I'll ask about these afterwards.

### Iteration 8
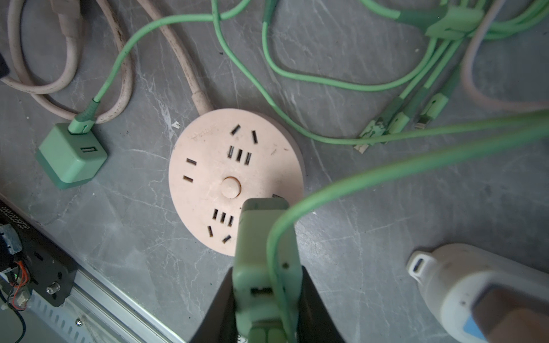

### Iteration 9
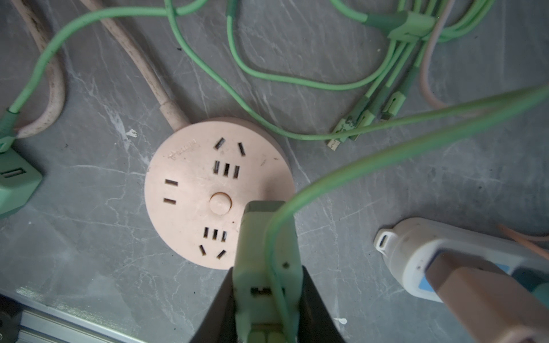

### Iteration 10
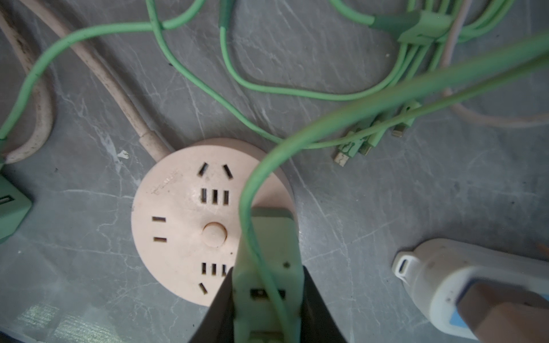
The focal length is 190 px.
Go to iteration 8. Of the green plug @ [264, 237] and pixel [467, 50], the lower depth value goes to the green plug @ [264, 237].
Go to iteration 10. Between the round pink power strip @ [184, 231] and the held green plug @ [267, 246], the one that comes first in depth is the held green plug.
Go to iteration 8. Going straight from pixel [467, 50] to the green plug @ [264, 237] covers 15 cm.
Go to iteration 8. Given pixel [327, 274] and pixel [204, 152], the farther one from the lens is pixel [327, 274].
